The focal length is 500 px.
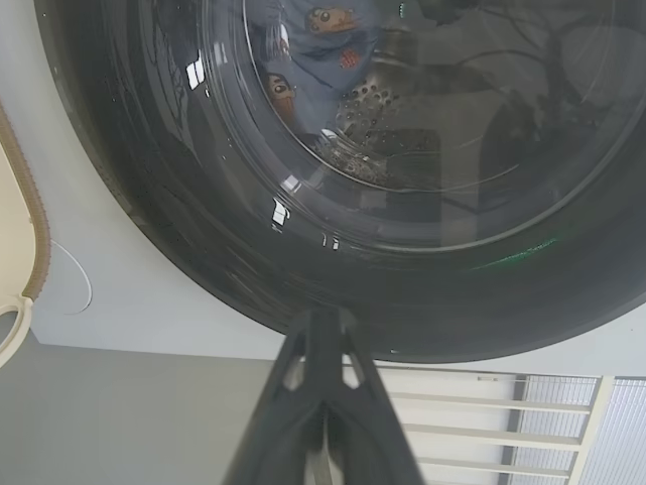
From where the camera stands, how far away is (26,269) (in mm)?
413

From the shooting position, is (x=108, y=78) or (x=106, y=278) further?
(x=106, y=278)

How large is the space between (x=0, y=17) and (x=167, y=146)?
15.3cm

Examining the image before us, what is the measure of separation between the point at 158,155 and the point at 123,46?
0.239 feet

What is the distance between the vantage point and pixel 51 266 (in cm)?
47.8

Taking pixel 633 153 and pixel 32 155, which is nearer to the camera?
pixel 633 153

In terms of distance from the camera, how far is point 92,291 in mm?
488

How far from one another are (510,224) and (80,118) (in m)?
0.315

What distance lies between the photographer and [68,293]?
49.6 cm

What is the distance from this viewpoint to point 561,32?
307mm

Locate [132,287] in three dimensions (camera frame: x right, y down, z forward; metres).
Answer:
(-0.183, 0.044, 0.474)

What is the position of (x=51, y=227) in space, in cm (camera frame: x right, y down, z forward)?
(-24.7, -1.4, 44.9)

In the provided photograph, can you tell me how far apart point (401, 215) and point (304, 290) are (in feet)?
0.326

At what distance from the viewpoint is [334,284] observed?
1.274 ft

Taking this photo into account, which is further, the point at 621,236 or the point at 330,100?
the point at 330,100

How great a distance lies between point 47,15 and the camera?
30.3 centimetres

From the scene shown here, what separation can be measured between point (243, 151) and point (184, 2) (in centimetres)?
11.1

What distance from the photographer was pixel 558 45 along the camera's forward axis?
0.312 metres

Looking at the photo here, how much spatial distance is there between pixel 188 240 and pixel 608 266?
30.4 cm

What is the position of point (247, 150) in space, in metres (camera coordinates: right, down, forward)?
(-0.058, -0.071, 0.380)

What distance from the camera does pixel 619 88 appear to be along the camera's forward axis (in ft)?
0.968
